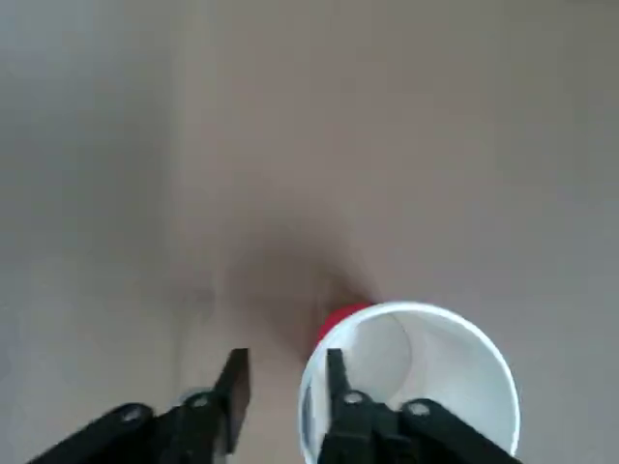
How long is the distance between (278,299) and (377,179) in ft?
0.291

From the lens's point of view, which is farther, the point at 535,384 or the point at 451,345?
the point at 535,384

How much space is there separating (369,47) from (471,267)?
143 millimetres

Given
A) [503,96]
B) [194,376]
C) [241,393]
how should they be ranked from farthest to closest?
[503,96] → [194,376] → [241,393]

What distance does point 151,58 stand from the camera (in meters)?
0.214

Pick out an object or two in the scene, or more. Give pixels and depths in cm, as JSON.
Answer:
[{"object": "red cup", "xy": [411, 371], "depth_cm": 20.0}]

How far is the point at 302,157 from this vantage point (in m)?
0.215

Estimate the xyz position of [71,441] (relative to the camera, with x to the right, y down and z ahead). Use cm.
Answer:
(-5.9, 5.2, 9.2)

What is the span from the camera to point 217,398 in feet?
0.366

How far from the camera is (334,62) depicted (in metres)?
0.220

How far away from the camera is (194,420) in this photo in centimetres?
9.9

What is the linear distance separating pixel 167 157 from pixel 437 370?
18.0 cm

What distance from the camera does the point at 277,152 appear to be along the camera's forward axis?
21.4 centimetres

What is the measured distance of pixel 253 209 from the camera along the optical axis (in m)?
0.211

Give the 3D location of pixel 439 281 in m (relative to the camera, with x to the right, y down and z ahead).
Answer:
(0.074, 0.028, 0.214)

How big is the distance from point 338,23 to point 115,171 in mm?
155

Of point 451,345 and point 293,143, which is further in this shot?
point 293,143

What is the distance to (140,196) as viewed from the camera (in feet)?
0.682
